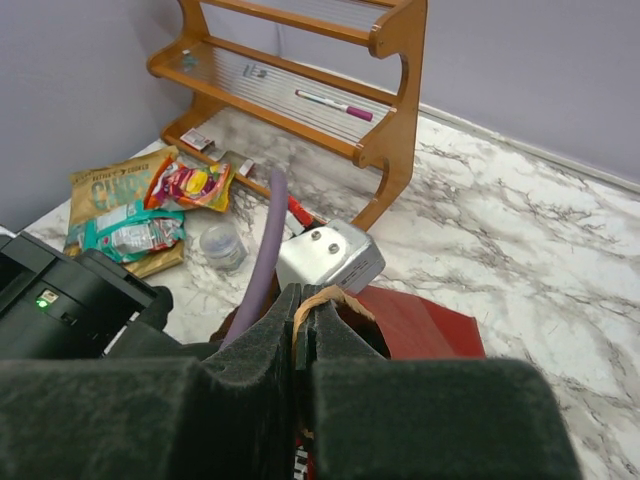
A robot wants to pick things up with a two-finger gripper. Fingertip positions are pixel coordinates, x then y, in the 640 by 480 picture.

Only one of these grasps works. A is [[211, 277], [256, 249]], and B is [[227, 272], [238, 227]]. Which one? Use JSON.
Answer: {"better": "B", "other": "slips"}

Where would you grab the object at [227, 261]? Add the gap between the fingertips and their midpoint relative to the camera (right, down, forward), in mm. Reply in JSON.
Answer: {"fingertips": [[200, 260], [246, 237]], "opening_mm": 79, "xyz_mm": [-153, 11, 615]}

